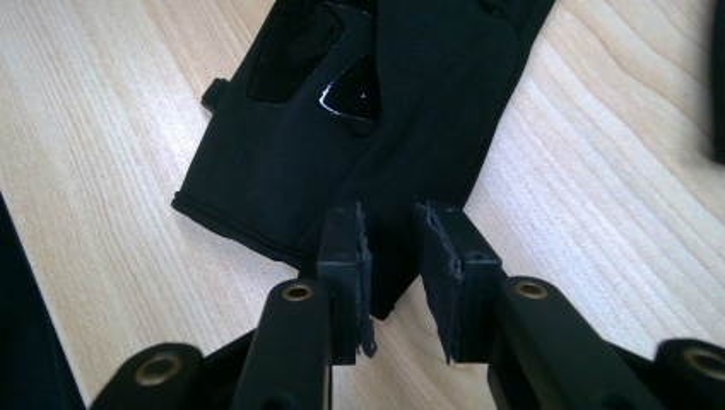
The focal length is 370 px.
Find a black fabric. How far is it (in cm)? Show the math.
Location: (293, 158)
Opposite edges: (252, 47), (480, 166)
Size in the image = √((480 - 252)² + (166 - 47)²) = 257 px
True size ≈ 9.2 cm
Depth = focal length · true size / size in the image = 370 · 9.2 / 257 = 13.2 cm
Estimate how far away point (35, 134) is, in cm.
14.4
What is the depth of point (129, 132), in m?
0.142
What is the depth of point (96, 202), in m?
0.137
